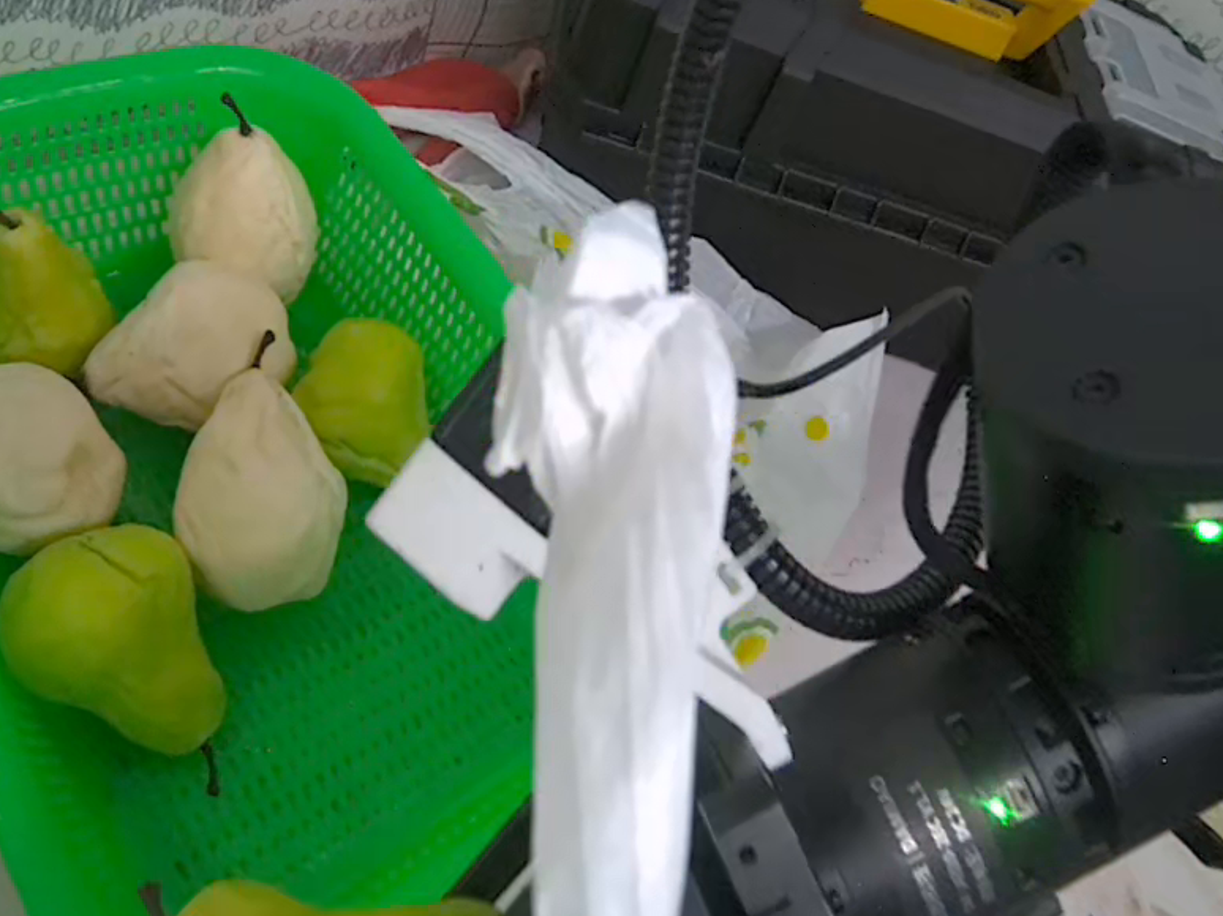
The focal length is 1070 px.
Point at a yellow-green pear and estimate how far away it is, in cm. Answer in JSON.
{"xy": [98, 608], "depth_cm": 37.8}
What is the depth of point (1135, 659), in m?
0.17
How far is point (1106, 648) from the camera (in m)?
0.17
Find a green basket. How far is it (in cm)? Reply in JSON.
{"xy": [372, 747], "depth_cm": 44.9}
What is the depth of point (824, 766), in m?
0.20
